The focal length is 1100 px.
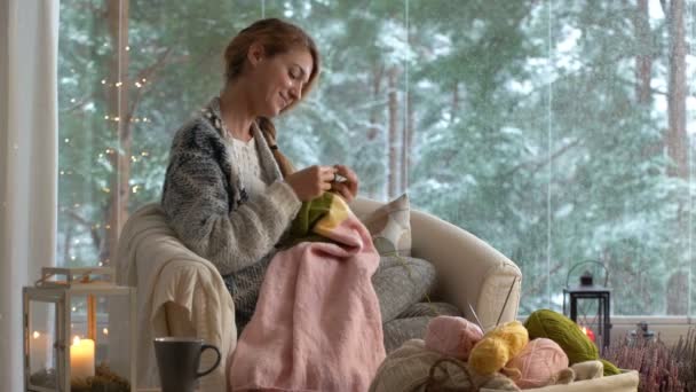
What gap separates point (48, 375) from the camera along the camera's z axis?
6.57 feet

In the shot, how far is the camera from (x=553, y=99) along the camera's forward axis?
464 centimetres

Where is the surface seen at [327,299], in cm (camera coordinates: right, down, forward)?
(-5, 24, 253)

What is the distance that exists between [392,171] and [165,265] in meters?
2.35

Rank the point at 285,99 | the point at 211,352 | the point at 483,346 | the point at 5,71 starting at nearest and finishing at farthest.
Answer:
the point at 483,346
the point at 211,352
the point at 285,99
the point at 5,71

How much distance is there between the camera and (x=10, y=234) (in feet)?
11.6

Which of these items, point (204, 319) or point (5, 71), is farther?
point (5, 71)

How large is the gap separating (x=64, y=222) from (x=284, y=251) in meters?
1.93

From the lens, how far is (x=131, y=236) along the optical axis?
2676 millimetres

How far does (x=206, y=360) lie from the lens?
2195 millimetres

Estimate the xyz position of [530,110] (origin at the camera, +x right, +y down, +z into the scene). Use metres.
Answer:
(0.76, -0.36, 4.61)

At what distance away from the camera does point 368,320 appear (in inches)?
98.0

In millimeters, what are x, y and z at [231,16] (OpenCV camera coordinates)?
(-459, -708, 4355)

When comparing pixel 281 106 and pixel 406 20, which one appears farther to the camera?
pixel 406 20

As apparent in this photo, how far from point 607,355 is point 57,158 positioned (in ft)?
6.51

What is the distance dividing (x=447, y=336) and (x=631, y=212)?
3082 millimetres

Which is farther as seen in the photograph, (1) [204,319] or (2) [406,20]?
(2) [406,20]

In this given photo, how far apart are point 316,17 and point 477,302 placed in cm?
201

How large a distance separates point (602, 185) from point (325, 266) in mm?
2409

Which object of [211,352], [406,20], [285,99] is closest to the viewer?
[211,352]

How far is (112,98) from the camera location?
426cm

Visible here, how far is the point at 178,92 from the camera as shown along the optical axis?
14.2 ft

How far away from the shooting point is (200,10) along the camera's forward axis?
434cm
